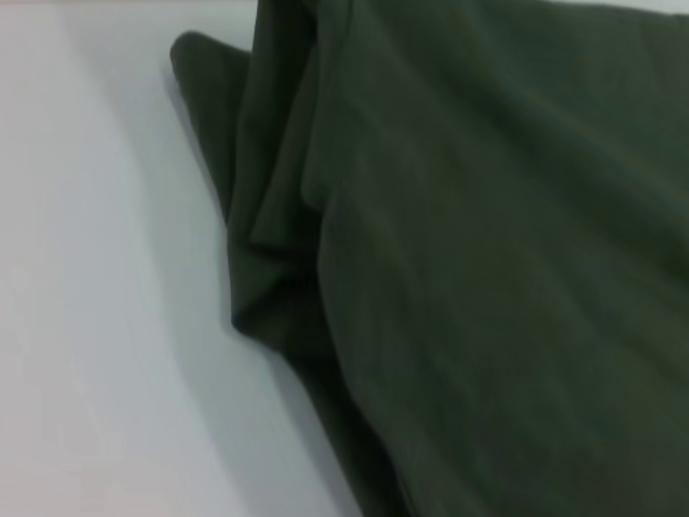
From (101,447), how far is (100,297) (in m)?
0.04

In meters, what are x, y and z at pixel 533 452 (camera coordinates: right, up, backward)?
(0.053, -0.054, -0.236)

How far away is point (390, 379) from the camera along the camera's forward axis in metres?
0.24

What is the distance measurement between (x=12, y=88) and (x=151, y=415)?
12.7cm

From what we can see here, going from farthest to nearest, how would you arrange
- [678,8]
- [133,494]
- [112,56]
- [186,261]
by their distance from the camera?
[678,8], [112,56], [186,261], [133,494]

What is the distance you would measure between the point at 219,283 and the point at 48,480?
7.4cm

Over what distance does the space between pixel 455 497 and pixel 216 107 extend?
152 mm

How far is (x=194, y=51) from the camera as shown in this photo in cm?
30.1

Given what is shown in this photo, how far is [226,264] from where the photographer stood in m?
0.25

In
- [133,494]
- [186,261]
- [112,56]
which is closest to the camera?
[133,494]

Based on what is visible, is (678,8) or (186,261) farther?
(678,8)

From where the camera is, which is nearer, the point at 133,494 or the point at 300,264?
the point at 133,494

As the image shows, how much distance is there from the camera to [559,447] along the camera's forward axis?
0.24m

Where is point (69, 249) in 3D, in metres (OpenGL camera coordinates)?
(-0.079, 0.003, -0.240)

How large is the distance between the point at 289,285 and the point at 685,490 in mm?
128

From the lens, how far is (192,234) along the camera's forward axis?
25.6 centimetres

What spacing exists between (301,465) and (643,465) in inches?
3.94

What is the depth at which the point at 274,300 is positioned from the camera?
24.5cm

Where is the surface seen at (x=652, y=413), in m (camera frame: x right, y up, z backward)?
(0.093, -0.047, -0.256)

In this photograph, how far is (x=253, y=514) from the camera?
20.6 centimetres

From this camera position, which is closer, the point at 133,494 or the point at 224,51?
the point at 133,494

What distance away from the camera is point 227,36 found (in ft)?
1.05

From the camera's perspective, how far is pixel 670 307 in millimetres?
288
